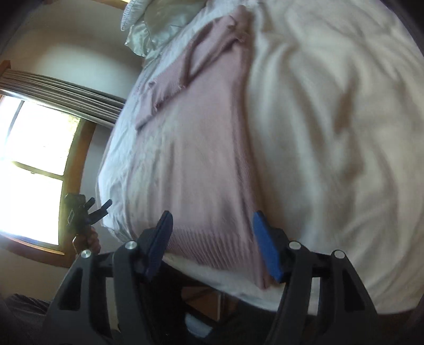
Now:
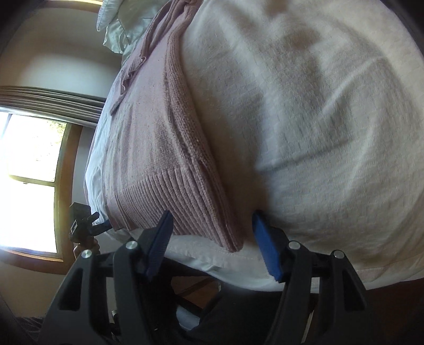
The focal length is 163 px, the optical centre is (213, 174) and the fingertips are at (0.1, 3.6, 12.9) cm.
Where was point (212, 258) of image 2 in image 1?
[242, 287]
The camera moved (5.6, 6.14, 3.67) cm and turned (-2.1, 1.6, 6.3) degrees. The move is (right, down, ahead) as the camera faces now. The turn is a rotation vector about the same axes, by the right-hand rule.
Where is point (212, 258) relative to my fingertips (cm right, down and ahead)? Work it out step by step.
Match in image 1: (242, 287)
Lens distortion: too large to triangulate
Depth ≈ 16.6 cm
Right of the camera ≈ 0.0 cm
Down from the camera ≈ 9.4 cm
Offset = (right, down, depth) - fingertips = (0.0, 9.4, 16.6) - (0.1, 3.6, 12.9) = (-0.1, 5.8, 3.7) cm
Between the fingers? no
